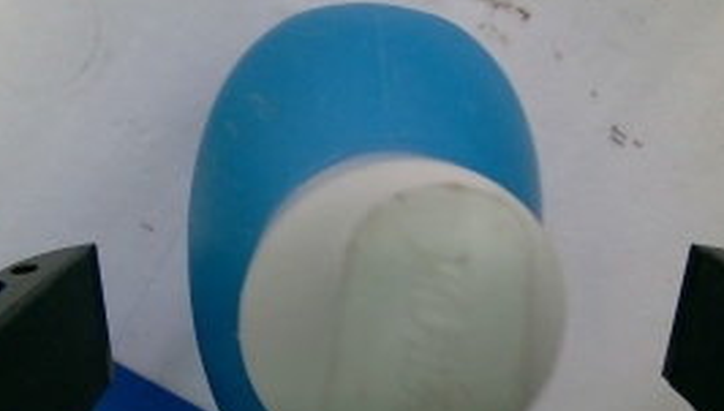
[request] Pick the nearer of the white cap at (401, 314) and pixel (74, 85). Use a full sentence.
[reply] Between pixel (74, 85) and the white cap at (401, 314), the nearer to the camera turns out to be the white cap at (401, 314).
[request] How do pixel (44, 194) and pixel (640, 347) compare, which is closer to the camera? Use a full sentence.
[reply] Looking at pixel (44, 194) and pixel (640, 347), the camera sits closer to pixel (44, 194).
[request] Pixel (583, 153) is how far from the camera? Use a full sentence.
[reply] The scene depth at pixel (583, 153) is 259 mm.
[request] Depth reading at pixel (532, 112)? Use a full sentence.
[reply] Measured from the camera, pixel (532, 112) is 253 mm away.
[request] the depth at pixel (594, 278)? Use a full sentence.
[reply] Measured from the camera, pixel (594, 278) is 269 mm away.
[request] Work out how far pixel (77, 183) is from the camera's viewpoint. Use a full sentence.
[reply] The distance between the lens and pixel (77, 183) is 235 mm.
